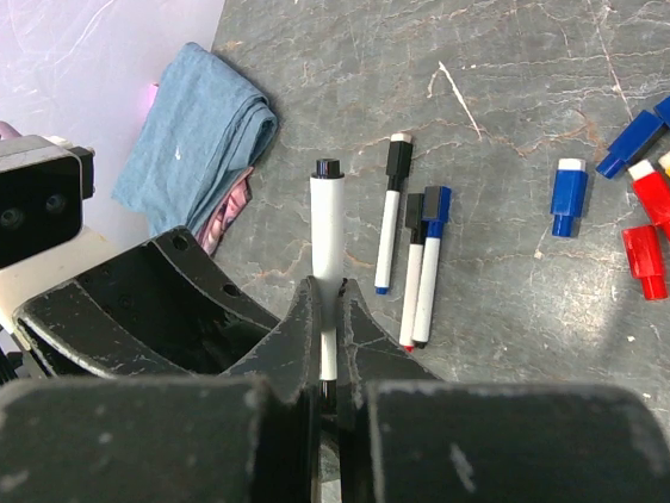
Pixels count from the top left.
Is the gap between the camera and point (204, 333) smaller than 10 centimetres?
no
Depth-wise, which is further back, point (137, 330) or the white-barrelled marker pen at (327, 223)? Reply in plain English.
Between point (137, 330) and the white-barrelled marker pen at (327, 223), the more distant from the lens is point (137, 330).
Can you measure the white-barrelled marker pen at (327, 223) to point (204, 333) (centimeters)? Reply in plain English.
Measured point to point, the white-barrelled marker pen at (327, 223) and point (204, 333) are 10 centimetres apart.
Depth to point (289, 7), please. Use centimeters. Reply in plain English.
Point (289, 7) is at a depth of 45 centimetres.
